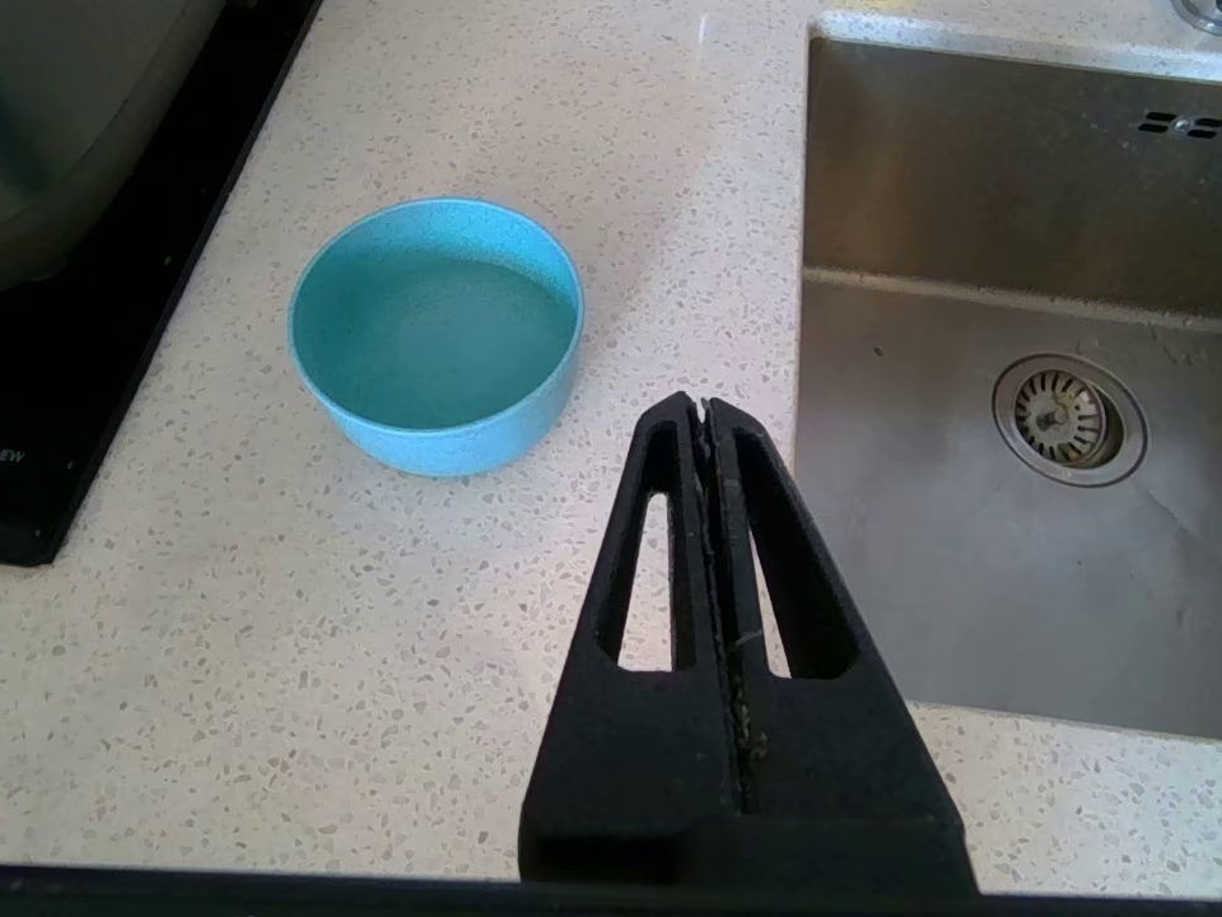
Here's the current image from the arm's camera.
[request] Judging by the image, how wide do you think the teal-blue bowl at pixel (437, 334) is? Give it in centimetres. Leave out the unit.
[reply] 12.4
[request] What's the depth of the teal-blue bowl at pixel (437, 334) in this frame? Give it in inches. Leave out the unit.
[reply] 14.9
